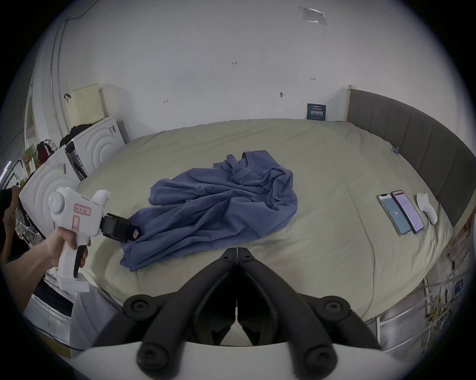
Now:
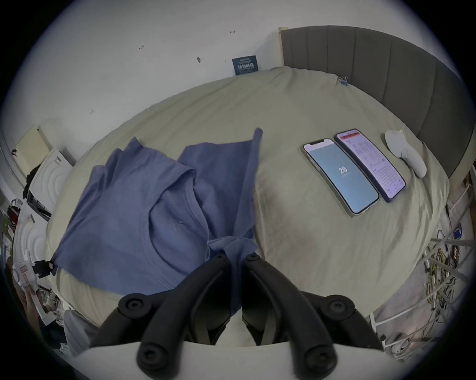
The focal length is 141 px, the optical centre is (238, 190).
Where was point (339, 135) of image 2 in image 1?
[394, 193]
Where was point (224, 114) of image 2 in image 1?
[327, 159]
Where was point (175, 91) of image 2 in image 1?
[253, 115]
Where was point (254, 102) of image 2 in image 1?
[343, 155]
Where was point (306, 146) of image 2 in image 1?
[379, 196]
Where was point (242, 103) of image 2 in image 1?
[335, 153]
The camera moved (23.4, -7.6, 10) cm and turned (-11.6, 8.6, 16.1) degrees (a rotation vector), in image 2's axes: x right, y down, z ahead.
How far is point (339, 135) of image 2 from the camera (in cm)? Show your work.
Match in image 1: (394, 193)
Lens distortion: too large to triangulate
Depth ≈ 21.5 cm
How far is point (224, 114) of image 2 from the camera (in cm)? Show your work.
Match in image 1: (327, 159)
Lens distortion: too large to triangulate
Depth ≈ 32.8 cm
